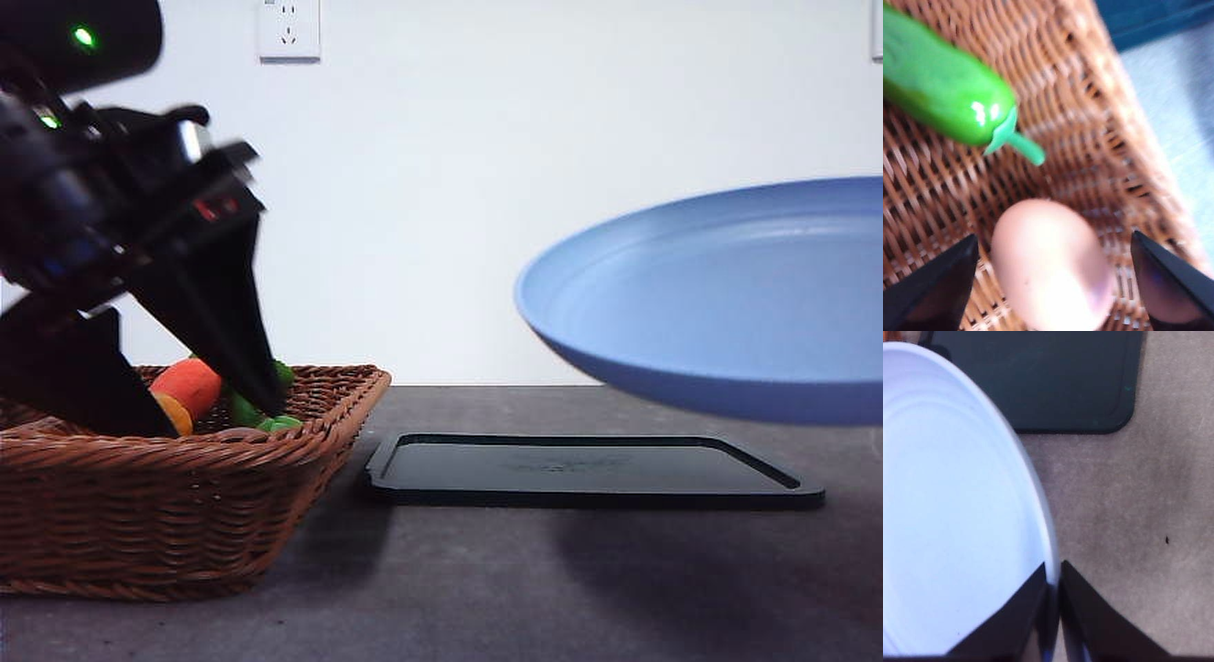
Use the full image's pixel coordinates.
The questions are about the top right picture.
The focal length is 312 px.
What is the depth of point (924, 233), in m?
0.131
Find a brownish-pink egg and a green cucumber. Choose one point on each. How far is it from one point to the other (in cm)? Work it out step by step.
Brownish-pink egg: at (1050, 265), depth ~ 11.3 cm
Green cucumber: at (920, 76), depth ~ 10.7 cm
Gap across the image ~ 8.0 cm
Depth gap = 11.3 - 10.7 = 0.6 cm
Distance = sqrt(gap across the image**2 + depth gap**2) = sqrt(8.0**2 + 0.6**2) = 8.0 cm
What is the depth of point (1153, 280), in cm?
10.3
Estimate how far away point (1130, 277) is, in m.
0.141
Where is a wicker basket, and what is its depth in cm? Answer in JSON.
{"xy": [1106, 103], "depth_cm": 11.5}
